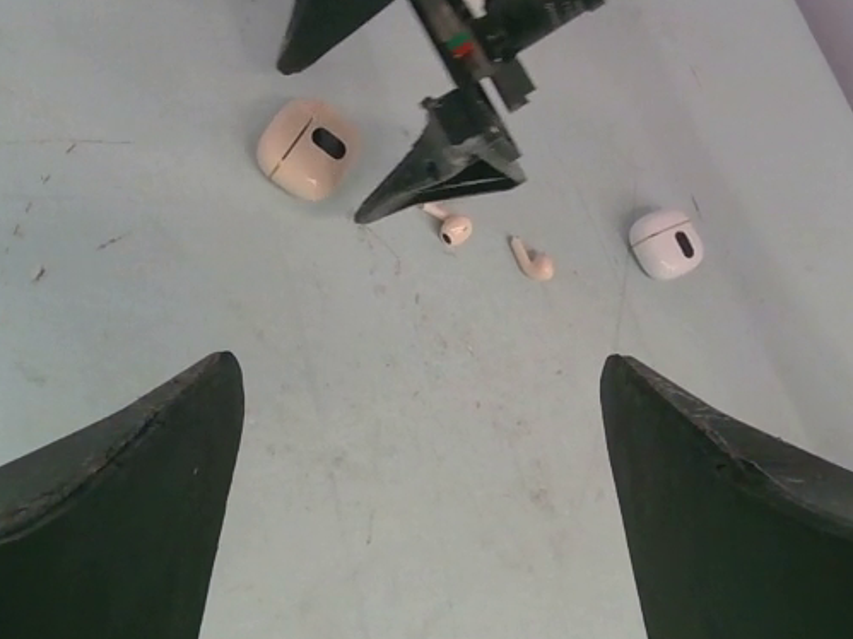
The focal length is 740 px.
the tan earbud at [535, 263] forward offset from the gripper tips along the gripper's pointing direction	7.7 inches
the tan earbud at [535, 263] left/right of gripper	Right
